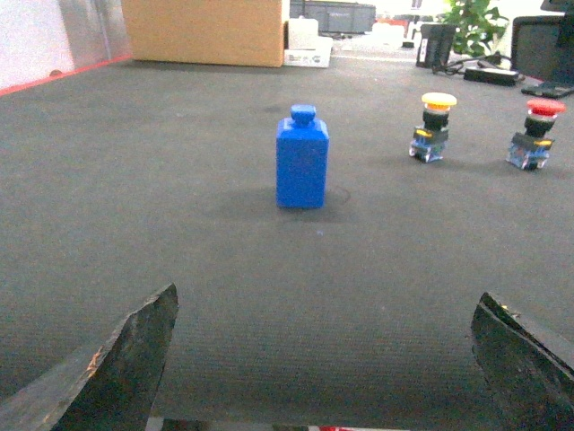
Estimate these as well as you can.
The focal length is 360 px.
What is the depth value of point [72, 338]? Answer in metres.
0.221
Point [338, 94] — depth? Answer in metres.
0.794
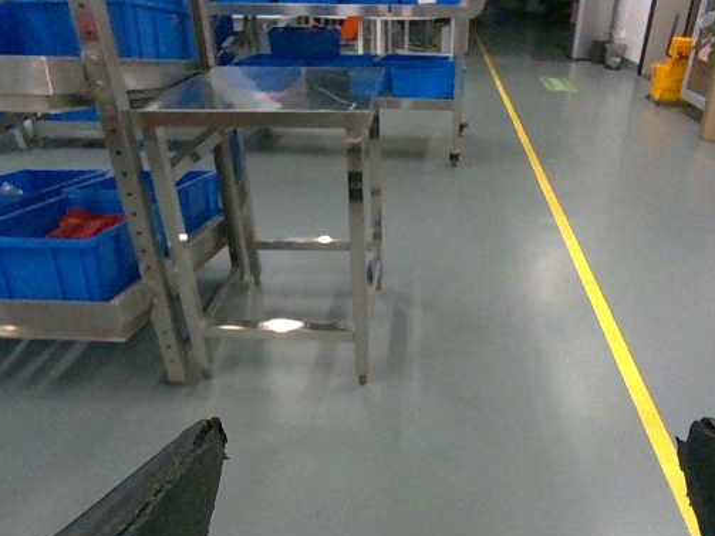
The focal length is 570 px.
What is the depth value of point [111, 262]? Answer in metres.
1.454
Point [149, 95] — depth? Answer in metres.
1.503
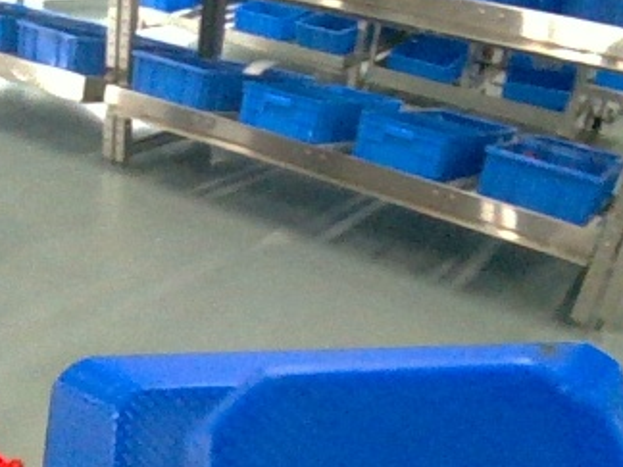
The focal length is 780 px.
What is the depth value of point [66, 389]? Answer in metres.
0.074
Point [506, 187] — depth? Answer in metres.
2.509
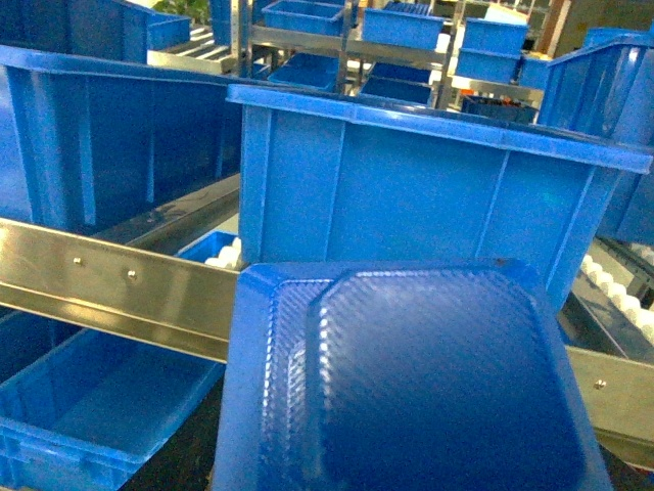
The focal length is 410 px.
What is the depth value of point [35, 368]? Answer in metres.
0.737
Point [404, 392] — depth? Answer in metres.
0.071
